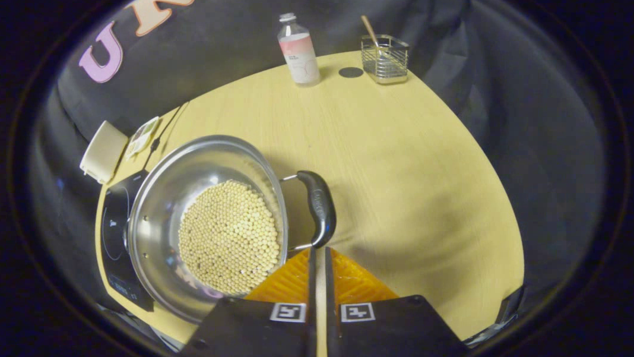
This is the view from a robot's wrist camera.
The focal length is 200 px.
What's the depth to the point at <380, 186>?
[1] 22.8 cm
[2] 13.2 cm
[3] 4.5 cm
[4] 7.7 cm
1
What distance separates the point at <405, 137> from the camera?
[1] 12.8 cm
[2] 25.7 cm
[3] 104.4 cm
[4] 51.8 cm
2
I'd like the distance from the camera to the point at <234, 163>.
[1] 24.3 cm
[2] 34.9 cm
1
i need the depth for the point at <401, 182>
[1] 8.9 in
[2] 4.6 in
1
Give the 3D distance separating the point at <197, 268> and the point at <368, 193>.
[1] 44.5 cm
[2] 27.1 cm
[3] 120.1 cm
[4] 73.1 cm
2
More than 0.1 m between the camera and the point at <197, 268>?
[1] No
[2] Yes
2
